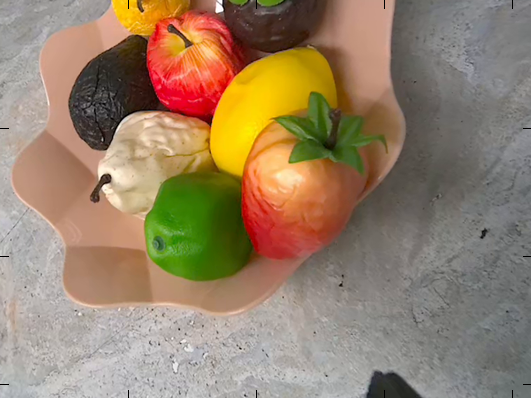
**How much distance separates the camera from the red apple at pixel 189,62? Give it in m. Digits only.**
0.270

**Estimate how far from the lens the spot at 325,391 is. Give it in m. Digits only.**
0.272

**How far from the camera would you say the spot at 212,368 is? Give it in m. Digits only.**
0.289

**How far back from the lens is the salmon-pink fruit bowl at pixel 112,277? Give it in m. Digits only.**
0.266

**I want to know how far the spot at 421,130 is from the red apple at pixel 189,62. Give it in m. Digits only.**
0.140

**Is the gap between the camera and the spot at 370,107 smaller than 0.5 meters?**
Yes

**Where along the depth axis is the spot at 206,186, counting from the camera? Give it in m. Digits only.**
0.234

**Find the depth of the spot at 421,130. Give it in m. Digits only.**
0.296

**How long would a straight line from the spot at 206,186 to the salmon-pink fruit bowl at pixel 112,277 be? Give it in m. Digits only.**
0.081

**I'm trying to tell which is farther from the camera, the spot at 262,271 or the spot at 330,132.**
spot at 262,271

